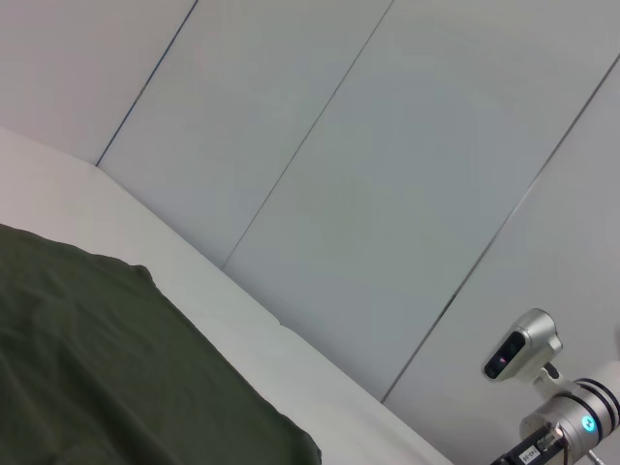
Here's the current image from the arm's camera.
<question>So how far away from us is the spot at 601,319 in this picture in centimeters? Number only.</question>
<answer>84.1</answer>
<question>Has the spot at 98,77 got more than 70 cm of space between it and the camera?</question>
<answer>yes</answer>
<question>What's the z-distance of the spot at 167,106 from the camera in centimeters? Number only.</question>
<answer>122.7</answer>
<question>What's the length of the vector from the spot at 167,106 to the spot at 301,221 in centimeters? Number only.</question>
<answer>40.4</answer>
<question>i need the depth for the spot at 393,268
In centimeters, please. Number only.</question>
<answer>97.8</answer>
